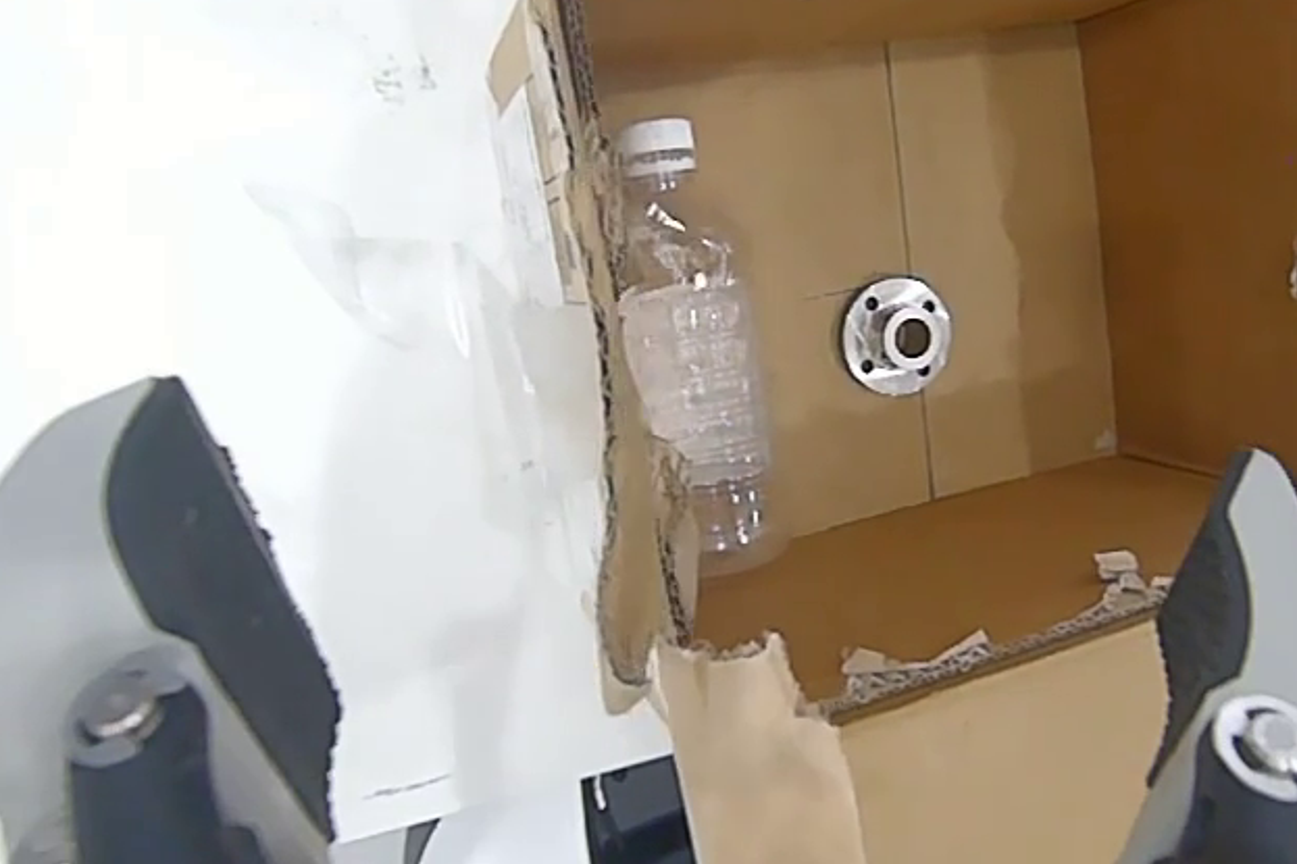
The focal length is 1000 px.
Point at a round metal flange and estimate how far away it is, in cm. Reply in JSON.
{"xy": [894, 329], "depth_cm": 46.7}
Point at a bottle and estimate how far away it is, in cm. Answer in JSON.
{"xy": [690, 344], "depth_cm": 39.8}
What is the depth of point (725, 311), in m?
0.407
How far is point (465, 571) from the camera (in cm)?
43.3
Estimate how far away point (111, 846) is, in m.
0.070
